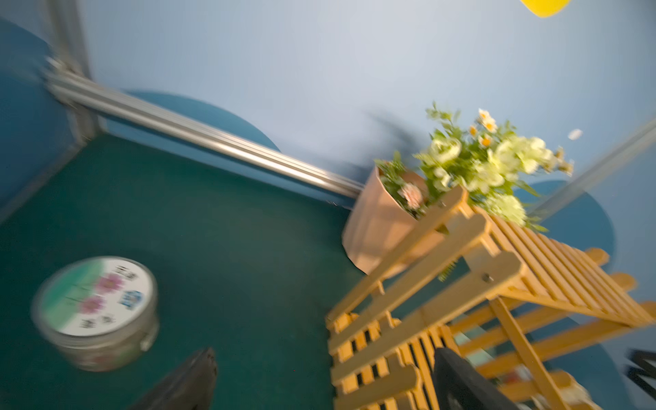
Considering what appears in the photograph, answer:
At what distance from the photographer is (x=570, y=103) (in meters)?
0.503

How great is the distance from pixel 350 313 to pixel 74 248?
0.397 meters

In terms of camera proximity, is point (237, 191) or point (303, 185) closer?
point (237, 191)

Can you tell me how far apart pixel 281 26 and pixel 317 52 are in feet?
0.221

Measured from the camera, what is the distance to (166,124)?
0.403 meters

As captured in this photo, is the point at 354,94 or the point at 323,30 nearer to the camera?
the point at 323,30

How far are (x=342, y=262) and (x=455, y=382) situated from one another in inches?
16.14

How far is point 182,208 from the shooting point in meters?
0.392

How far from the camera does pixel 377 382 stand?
9.98 inches

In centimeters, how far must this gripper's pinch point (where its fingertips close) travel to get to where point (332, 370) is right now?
28.5

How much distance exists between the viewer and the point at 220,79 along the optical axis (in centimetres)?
40.6

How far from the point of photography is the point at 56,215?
1.003ft

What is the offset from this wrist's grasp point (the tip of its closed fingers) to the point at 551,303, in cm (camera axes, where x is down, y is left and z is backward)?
(1.1, -18.8, -9.4)

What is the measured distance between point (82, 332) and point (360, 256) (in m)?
0.387

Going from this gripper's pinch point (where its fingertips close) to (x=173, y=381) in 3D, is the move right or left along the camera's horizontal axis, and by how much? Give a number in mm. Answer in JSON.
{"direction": "left", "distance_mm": 49}

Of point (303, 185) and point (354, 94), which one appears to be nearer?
point (354, 94)

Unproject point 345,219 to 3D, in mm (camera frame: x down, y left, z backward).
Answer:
(-6, -56, -571)

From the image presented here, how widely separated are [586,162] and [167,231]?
100.4 centimetres

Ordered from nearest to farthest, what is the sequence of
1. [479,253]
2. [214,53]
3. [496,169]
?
[479,253]
[496,169]
[214,53]

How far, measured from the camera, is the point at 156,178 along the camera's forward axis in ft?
1.337

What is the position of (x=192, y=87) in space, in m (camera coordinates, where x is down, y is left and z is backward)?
(-0.225, 0.233, -0.410)

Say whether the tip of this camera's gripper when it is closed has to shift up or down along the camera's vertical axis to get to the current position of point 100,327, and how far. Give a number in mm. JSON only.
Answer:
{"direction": "down", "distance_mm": 32}

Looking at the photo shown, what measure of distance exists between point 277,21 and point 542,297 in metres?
0.468

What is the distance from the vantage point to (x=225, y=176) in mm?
479

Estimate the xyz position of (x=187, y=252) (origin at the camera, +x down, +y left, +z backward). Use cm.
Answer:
(4.3, 20.7, -35.1)

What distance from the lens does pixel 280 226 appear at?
463mm

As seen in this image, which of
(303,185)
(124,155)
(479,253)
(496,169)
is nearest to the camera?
(479,253)
